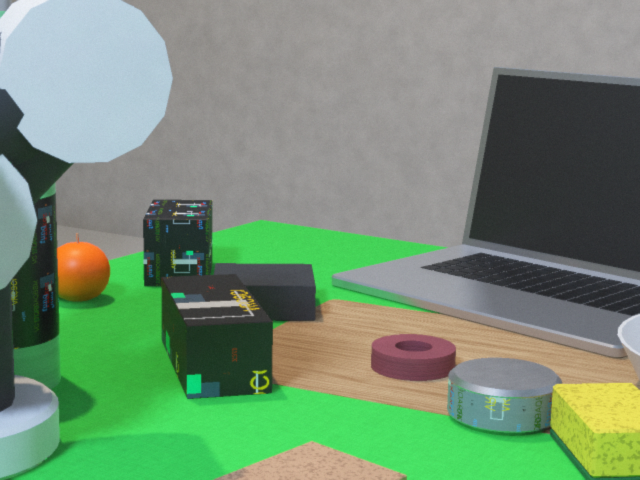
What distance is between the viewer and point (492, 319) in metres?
1.155

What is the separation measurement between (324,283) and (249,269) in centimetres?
12.4

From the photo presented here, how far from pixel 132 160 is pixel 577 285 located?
138.87 inches

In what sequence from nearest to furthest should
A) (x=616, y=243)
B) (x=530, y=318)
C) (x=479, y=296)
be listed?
(x=530, y=318)
(x=479, y=296)
(x=616, y=243)

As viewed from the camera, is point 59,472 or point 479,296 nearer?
point 59,472

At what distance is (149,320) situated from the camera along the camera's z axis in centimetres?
116.1

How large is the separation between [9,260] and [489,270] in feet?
2.246

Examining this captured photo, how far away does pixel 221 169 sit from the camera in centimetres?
444.1

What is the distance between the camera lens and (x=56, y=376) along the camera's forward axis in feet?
3.186

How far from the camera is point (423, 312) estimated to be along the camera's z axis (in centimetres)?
120.6

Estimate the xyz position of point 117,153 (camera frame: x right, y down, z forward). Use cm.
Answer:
(-12.9, -5.5, 77.2)

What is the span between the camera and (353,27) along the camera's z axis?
4.072 meters

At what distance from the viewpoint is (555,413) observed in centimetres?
86.8

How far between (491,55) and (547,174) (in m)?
2.523

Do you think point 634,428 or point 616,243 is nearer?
point 634,428

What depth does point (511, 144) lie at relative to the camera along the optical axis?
4.689 ft

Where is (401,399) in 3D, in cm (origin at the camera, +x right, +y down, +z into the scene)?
(6.4, 12.6, 95.4)

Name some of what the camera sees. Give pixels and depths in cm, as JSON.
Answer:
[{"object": "box", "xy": [177, 239], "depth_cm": 127.7}]
